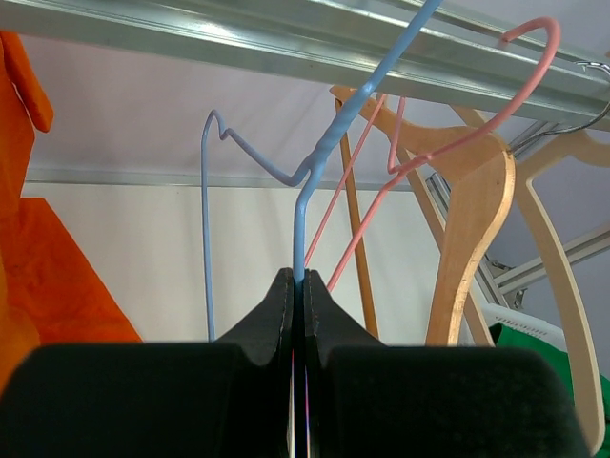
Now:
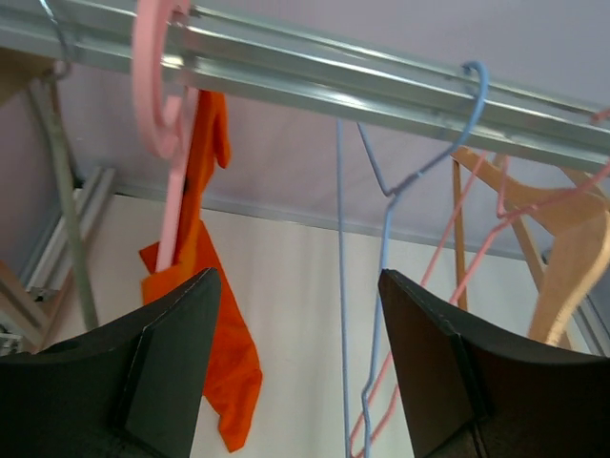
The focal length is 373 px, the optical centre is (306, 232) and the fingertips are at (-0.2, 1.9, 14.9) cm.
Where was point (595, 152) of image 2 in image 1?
[498, 84]
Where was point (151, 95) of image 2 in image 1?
out of view
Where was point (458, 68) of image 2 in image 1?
out of view
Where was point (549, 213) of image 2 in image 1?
[445, 159]
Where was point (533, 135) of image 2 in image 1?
[424, 65]
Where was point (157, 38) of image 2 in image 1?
out of view
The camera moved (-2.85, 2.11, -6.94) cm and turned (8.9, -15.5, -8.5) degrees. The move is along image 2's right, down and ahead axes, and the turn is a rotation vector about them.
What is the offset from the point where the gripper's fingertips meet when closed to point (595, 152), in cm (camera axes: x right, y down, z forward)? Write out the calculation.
In image 1: (498, 84)
Lens distortion: small
Corrected for the turn = (498, 84) rotated by (-8.9, 15.5, 8.5) degrees = (657, 166)
Shift in x = 657 - 595 = 62 px
Pixels from centre = 657 - 306 = 351 px
Depth = (focal length × move right - pixels from centre × move ahead) / shift = (373 × (-2.85) - 351 × (-6.94)) / 62 = (-1063.05 - (-2435.94)) / 62 = 1372.89 / 62 = 22.1 cm
Right of the camera ≈ 17.3 cm
Down from the camera ≈ -4.9 cm
Offset = (right, down, depth) - fingertips = (17.3, -4.9, 22.1) - (-0.2, 1.9, 14.9) = (17.5, -6.8, 7.2) cm
Would the fingertips close on that exact spot? no
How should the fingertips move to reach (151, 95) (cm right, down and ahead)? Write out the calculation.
In image 1: out of view, so can't triangulate
Depth ≈ 14.1 cm
Right of the camera = (x - centre x) × depth / focal length = (151 - 306) × 14.1 / 373 = -5.9 cm
Down from the camera = (y - centre y) × depth / focal length = (95 - 232) × 14.1 / 373 = -5.2 cm
Offset = (right, down, depth) - fingertips = (-5.9, -5.2, 14.1) - (-0.2, 1.9, 14.9) = (-5.7, -7.1, -0.8) cm
Would the fingertips close on that exact spot? no
